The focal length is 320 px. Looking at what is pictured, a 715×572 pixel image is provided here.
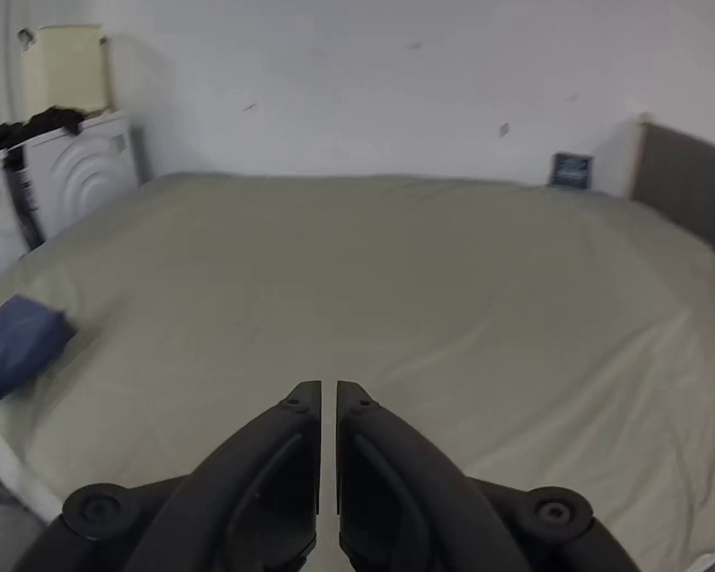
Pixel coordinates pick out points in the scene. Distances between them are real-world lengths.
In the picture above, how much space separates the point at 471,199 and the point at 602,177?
0.739m

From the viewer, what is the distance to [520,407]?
30.8 cm

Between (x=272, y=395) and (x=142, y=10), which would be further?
(x=142, y=10)

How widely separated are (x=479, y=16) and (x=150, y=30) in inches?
54.14

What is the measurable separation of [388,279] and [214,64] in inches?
45.68

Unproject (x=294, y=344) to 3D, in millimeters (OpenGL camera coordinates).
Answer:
(-79, -76, -395)

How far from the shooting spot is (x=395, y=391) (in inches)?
13.36

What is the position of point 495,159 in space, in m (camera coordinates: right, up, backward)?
(0.521, 0.455, -1.043)

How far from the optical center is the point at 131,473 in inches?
9.09

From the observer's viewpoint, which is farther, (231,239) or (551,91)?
(551,91)

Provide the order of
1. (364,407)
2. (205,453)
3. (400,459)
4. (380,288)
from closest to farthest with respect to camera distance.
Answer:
(400,459), (364,407), (205,453), (380,288)

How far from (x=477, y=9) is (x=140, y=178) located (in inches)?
63.78

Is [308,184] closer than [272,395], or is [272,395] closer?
[272,395]

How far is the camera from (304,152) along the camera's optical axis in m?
1.135

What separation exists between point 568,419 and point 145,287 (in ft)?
2.196

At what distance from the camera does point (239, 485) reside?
57mm

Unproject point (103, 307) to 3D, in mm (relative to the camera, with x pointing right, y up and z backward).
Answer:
(-446, -52, -440)

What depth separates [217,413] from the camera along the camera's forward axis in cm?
30.8

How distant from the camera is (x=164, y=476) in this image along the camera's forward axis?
238mm

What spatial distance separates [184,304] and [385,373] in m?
0.331

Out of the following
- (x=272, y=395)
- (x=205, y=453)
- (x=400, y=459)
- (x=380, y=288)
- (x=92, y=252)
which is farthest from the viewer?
(x=92, y=252)

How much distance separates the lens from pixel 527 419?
0.295 metres

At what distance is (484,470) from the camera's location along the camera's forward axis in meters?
0.257
